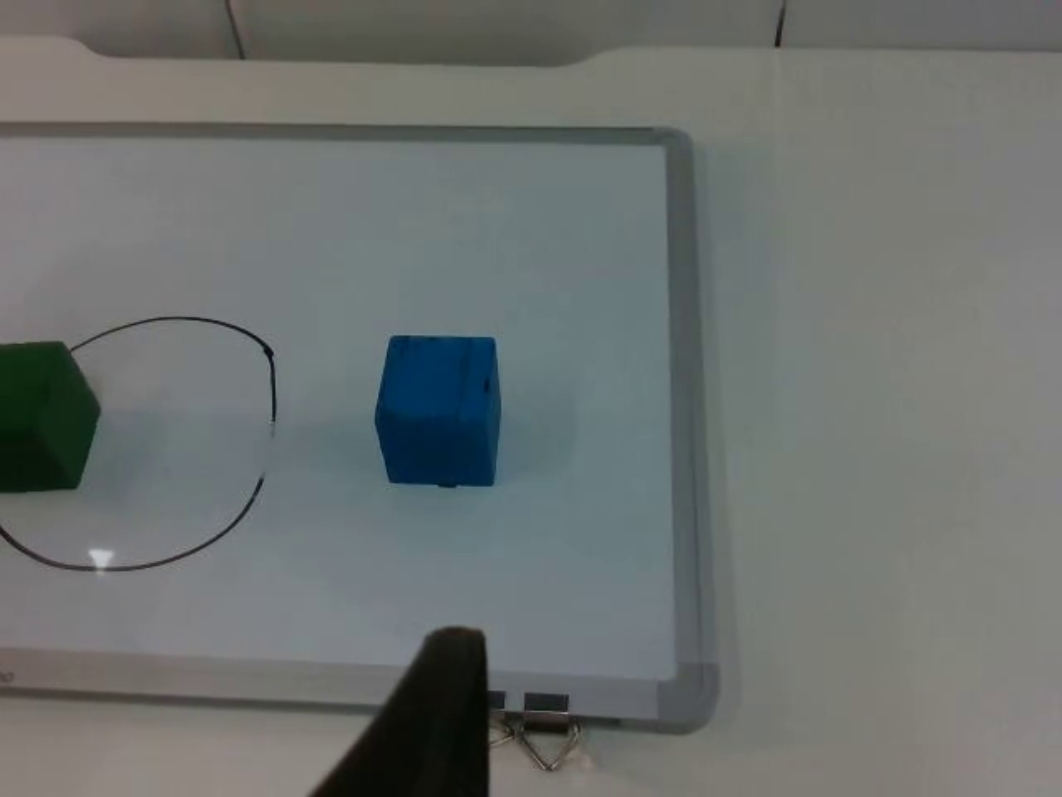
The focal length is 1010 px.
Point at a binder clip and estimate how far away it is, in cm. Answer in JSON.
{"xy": [540, 733], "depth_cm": 39.8}
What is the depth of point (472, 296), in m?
0.55
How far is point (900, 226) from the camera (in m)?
0.58
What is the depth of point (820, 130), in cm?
63.8
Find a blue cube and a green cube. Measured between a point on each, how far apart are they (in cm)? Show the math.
Blue cube: at (437, 407), depth ≈ 43.1 cm
Green cube: at (43, 415), depth ≈ 44.2 cm
Difference in the image plane ≈ 17.1 cm
Depth difference = 44.2 − 43.1 = 1.1 cm
Distance = √(difference in the image plane² + depth difference²) = √(17.1² + 1.1²) = 17.1 cm
